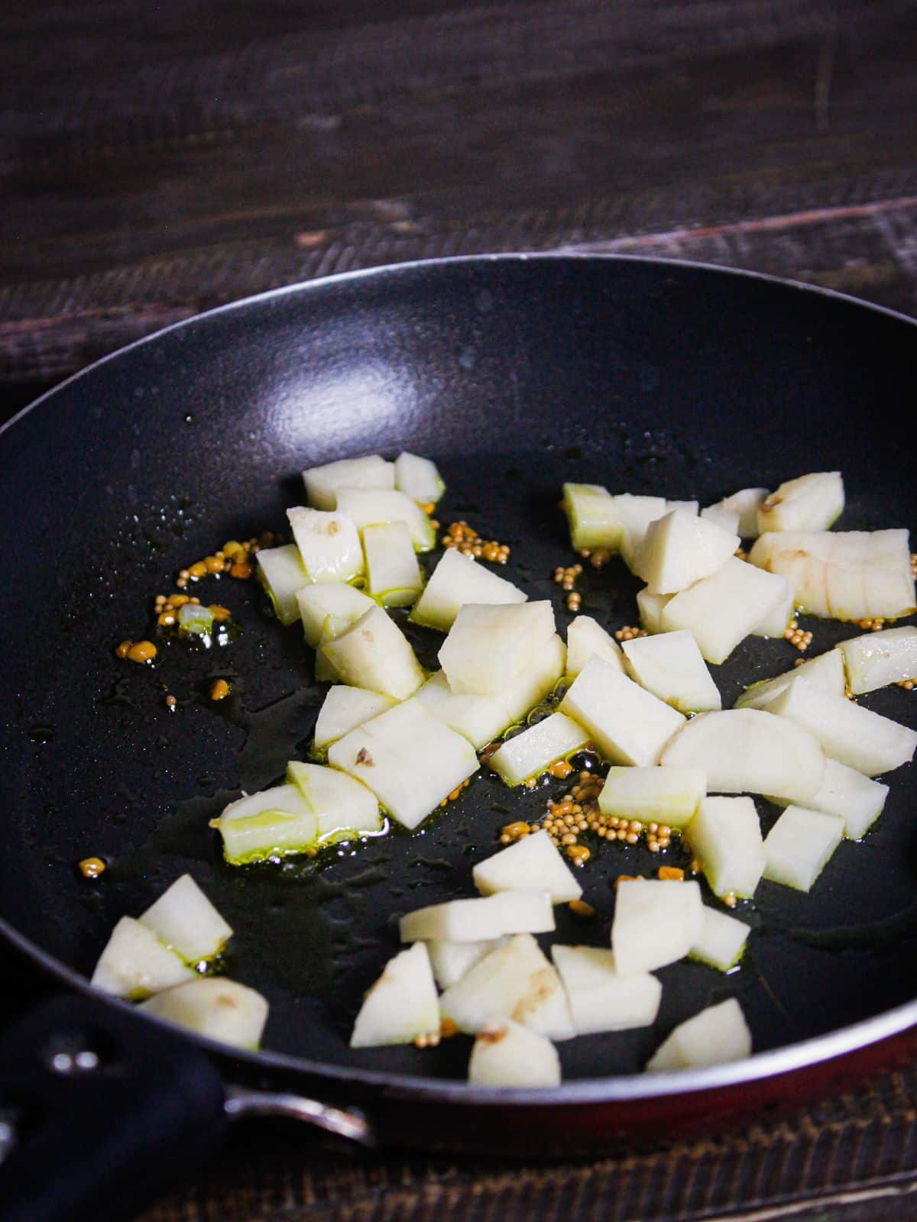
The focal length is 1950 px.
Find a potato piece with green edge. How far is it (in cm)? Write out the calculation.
Pixel: (750, 754)
Edge pixels: (674, 739), (823, 767)
Apparent size = sqrt((823 - 674)^2 + (767 - 739)^2) = 152 px
Real size: about 3.6 cm
Distance from the camera = focal length * real size / apparent size = 1950 * 3.6 / 152 = 46.2 cm
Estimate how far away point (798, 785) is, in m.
0.46
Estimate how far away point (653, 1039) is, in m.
0.41
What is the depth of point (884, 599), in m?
0.51
